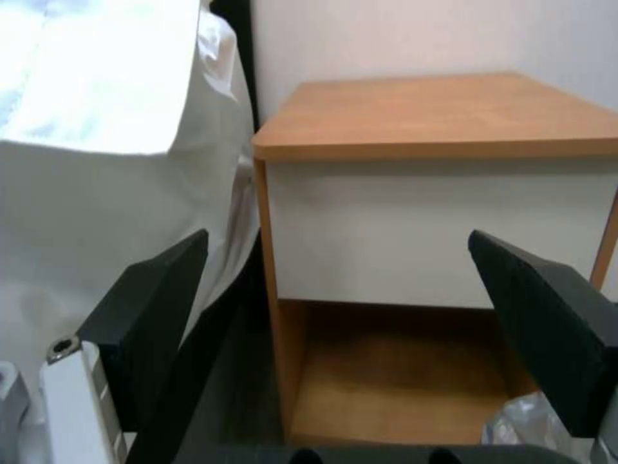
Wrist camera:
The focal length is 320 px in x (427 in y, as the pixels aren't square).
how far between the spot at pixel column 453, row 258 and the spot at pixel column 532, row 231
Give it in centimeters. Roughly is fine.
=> Around 8 centimeters, point to point.
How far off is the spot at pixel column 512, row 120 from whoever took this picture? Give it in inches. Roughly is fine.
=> It's about 13 inches away.
